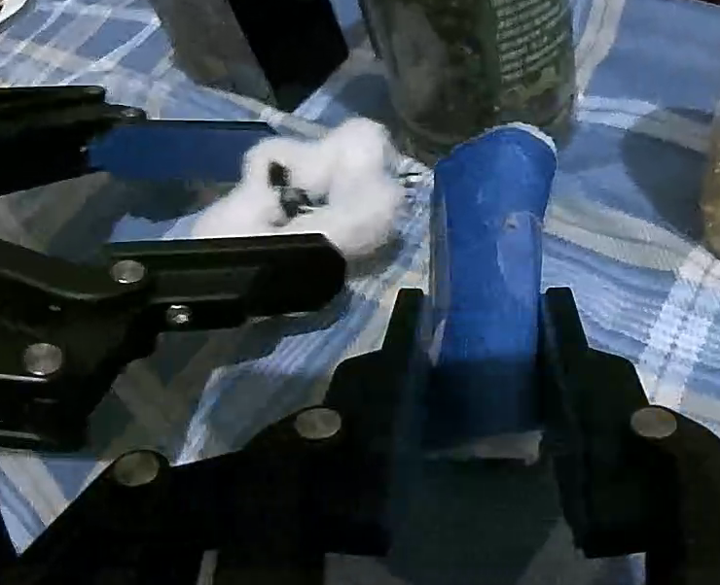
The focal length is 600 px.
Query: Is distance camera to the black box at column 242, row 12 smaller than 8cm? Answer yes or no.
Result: no
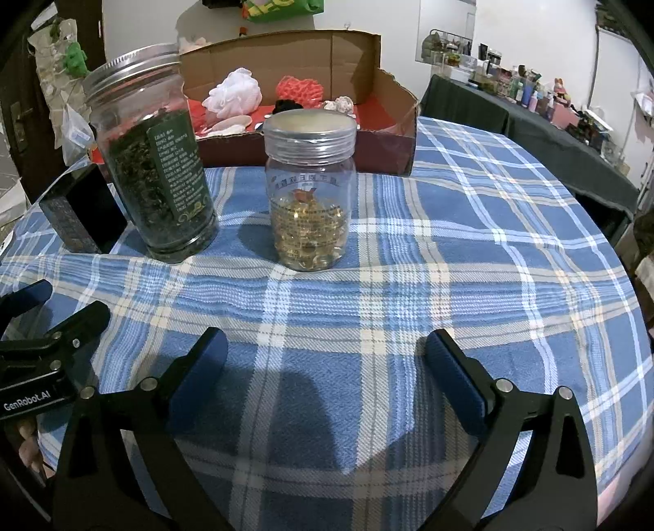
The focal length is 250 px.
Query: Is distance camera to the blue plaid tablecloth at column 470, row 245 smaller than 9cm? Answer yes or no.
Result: no
